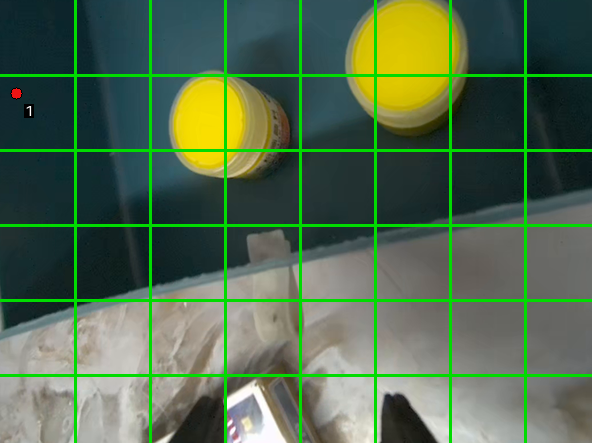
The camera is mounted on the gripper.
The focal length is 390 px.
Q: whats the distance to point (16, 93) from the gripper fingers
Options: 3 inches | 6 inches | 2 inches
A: 6 inches
